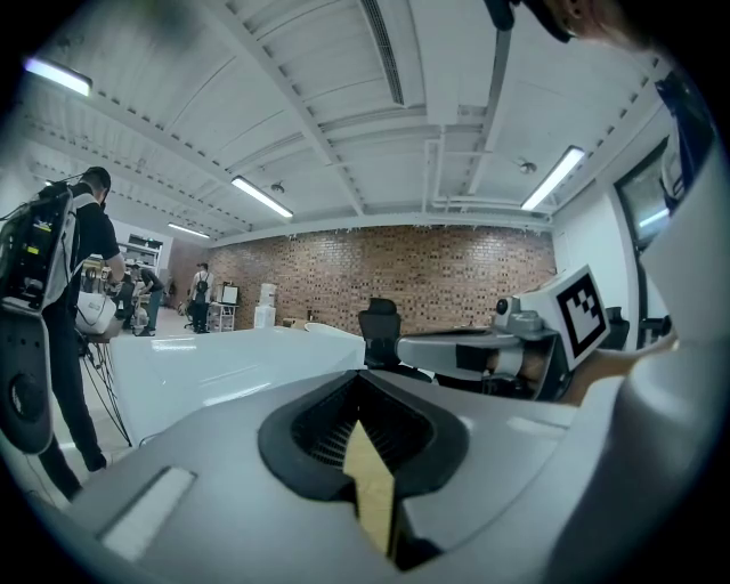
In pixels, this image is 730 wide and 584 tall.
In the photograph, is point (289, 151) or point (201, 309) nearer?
point (289, 151)

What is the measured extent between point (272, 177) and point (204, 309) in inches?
129.93

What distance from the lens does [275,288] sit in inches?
132.30

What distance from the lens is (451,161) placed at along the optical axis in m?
1.71

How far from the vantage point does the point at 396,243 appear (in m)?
2.73

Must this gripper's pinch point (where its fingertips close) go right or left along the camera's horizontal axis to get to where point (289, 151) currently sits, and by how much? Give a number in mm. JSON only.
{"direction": "left", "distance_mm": 945}

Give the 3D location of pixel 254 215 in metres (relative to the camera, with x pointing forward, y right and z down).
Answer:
(3.417, -2.454, -1.745)

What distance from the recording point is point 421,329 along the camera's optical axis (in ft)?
8.14

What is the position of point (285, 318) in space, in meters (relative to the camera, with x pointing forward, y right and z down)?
(2.961, -1.378, 0.510)

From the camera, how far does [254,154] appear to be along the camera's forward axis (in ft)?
5.76

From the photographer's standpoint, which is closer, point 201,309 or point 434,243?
point 434,243

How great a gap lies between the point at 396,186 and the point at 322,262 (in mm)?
1823

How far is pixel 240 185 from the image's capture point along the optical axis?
1797 millimetres

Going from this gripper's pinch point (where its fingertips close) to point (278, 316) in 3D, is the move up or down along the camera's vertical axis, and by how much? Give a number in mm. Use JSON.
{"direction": "down", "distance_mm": 479}

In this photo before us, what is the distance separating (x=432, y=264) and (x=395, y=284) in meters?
0.66

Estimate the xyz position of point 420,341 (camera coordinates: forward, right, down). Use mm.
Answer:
(138, 49, 43)

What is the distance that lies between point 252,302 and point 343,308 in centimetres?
235.8

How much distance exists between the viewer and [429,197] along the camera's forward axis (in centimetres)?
237.6

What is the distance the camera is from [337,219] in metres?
3.08

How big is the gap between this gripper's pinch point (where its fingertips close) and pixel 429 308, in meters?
2.58

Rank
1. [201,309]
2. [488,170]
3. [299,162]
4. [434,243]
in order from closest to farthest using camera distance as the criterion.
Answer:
[488,170] < [299,162] < [434,243] < [201,309]

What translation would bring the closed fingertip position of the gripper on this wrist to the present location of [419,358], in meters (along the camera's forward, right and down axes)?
(0.026, 0.040, 0.004)

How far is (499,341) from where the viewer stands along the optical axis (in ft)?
0.36

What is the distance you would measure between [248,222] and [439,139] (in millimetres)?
4485

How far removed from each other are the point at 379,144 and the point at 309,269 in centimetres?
236.0

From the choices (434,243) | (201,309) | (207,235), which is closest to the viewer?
(434,243)

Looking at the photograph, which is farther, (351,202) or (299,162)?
(351,202)
